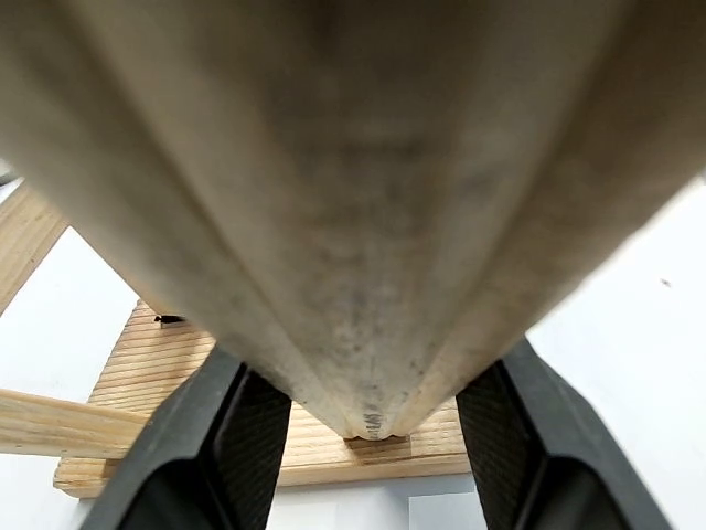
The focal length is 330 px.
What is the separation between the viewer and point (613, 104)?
3.0 cm

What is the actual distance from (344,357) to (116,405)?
0.622 ft

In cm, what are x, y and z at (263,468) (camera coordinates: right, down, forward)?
(-2.1, 3.9, 7.2)

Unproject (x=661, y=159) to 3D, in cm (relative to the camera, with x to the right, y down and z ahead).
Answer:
(3.0, -1.3, 3.3)

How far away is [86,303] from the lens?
31.1 centimetres

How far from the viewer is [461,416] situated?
8.5 cm

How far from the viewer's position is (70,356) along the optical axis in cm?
27.3

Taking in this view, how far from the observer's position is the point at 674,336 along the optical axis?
205mm

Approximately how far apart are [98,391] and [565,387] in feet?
0.778

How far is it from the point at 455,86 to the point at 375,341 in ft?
0.125

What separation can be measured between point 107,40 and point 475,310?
0.050m

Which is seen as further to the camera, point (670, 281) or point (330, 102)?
point (670, 281)

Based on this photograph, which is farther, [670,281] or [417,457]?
[670,281]

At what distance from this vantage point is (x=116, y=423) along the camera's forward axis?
151 millimetres

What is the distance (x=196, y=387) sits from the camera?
6.4cm

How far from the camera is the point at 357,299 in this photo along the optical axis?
47mm

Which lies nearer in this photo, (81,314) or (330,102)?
(330,102)

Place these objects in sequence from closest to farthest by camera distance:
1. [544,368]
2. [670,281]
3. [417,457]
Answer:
[544,368]
[417,457]
[670,281]

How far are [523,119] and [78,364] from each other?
346 mm

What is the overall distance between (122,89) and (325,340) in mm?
40

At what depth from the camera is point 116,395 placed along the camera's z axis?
19.0cm

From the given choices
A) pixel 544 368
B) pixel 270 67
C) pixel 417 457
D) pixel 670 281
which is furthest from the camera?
pixel 670 281

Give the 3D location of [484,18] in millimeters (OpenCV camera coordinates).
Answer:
(9, -20, 25)
